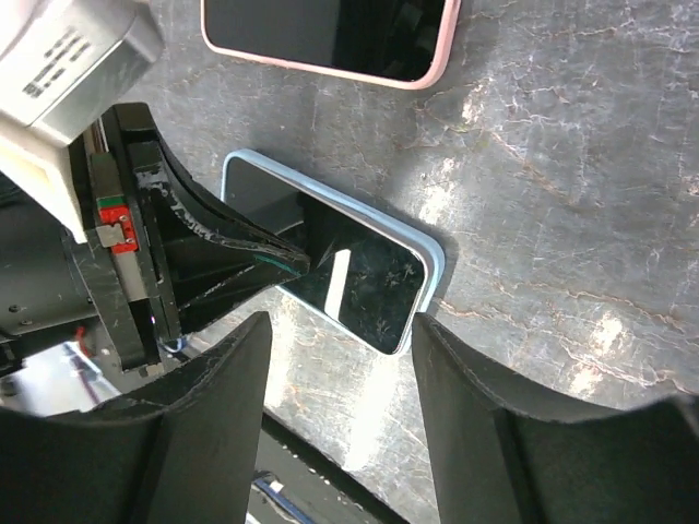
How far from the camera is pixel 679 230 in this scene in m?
0.159

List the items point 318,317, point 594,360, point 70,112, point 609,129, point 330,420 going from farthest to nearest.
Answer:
1. point 330,420
2. point 318,317
3. point 594,360
4. point 609,129
5. point 70,112

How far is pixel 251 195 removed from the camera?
10.43 inches

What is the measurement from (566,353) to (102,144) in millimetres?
212

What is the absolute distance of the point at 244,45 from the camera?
0.234m

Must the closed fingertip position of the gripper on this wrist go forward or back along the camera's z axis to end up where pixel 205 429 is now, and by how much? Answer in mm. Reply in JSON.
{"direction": "back", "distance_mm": 70}

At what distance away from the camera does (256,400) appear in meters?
0.121

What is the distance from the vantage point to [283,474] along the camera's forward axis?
0.357 metres

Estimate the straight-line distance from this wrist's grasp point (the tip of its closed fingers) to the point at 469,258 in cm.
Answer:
8.9

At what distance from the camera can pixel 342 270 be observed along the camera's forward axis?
0.240 meters

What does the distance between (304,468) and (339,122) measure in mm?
265

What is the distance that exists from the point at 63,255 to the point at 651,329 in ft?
0.754

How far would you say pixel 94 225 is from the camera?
13.1 cm

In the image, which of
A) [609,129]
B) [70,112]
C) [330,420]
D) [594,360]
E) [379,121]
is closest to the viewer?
[70,112]

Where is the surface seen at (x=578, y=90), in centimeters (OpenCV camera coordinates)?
(9.0, -6.7, 16.4)

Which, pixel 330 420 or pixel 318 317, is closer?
pixel 318 317

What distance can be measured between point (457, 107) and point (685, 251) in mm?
107

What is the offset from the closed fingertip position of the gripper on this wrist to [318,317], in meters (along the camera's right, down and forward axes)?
(-0.017, 0.015, 0.132)

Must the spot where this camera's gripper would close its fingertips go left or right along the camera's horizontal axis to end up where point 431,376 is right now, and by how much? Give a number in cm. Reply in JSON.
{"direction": "right", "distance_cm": 2.5}

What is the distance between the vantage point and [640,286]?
0.172 meters

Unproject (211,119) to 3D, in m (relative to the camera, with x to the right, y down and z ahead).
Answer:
(-0.090, -0.095, 0.282)

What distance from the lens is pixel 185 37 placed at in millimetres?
273

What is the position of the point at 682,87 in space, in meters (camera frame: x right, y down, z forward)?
(0.116, -0.061, 0.147)

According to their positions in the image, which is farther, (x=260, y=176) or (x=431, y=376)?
(x=260, y=176)

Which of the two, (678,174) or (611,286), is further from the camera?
(611,286)

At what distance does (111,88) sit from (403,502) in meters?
0.291

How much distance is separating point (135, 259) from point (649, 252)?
7.62 inches
